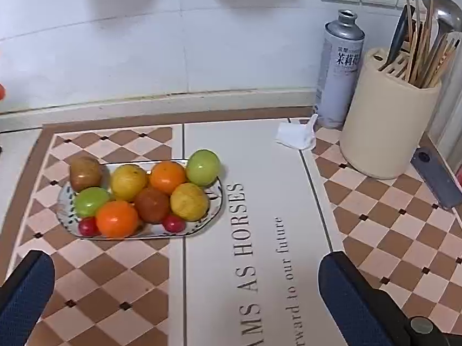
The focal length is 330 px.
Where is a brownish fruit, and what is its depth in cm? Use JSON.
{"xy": [153, 203], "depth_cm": 48.7}
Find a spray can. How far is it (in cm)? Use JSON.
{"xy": [345, 40], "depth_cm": 51.9}
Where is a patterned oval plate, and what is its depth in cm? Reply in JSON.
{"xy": [66, 213], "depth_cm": 52.9}
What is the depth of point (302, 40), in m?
0.609
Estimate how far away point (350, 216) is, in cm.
50.3
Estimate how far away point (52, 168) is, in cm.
63.4
